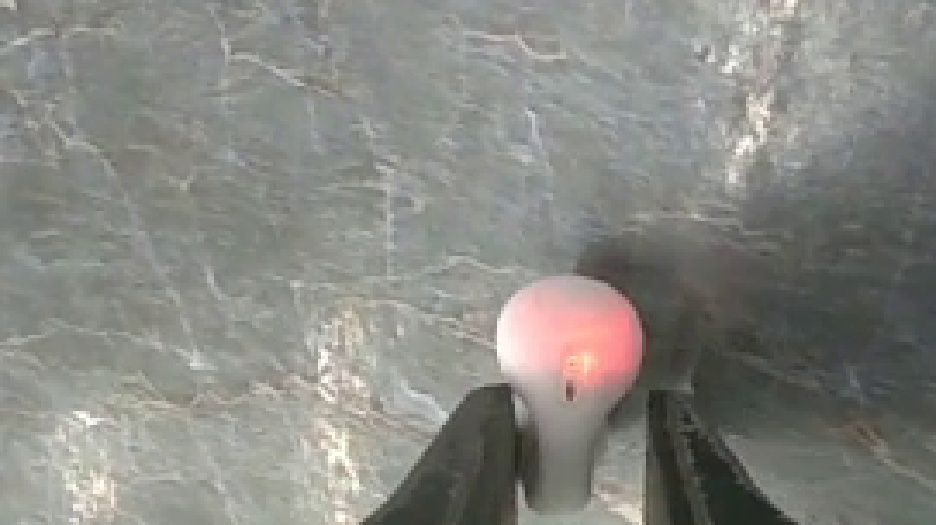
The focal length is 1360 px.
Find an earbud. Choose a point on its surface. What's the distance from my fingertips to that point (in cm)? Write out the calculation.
Where the fingertips would meet: at (584, 423), depth ≈ 14.9 cm
Earbud: at (575, 343), depth ≈ 14.5 cm
Ahead = object depth − fingertip depth = 14.5 − 14.9 = -0.4 cm
Right of the fingertips ≈ -0.1 cm
Down from the fingertips ≈ -0.9 cm
Total distance = √(ahead² + right² + down²) = √((-0.4)² + (-0.1)² + (-0.9)²) = 1.0 cm
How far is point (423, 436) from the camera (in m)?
0.178
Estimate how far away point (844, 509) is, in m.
0.148
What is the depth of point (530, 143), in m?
0.151
